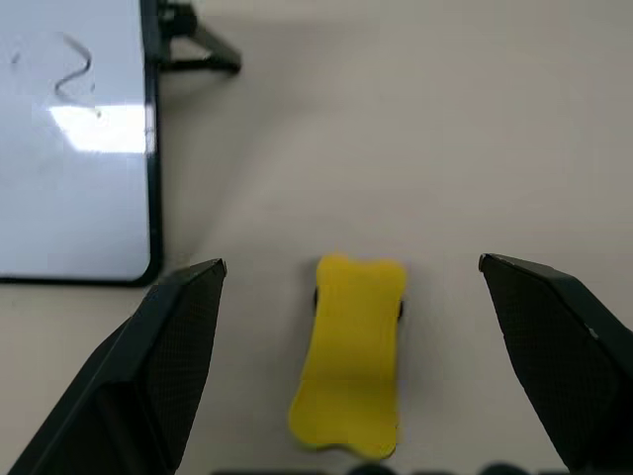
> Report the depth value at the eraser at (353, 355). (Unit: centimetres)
Approx. 15.3 centimetres
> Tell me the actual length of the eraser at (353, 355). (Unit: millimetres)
Approx. 72 millimetres
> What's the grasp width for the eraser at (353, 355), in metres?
Approx. 0.035 metres
